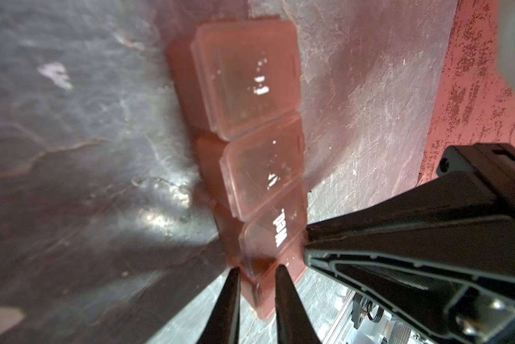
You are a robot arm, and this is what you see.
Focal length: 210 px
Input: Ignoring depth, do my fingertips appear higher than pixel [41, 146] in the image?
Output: No.
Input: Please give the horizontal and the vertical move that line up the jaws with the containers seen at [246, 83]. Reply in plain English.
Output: Roughly 0.3cm left and 7.9cm up.
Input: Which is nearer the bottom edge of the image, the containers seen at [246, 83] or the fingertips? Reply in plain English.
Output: The fingertips are closer to the bottom edge than the containers seen at [246, 83].
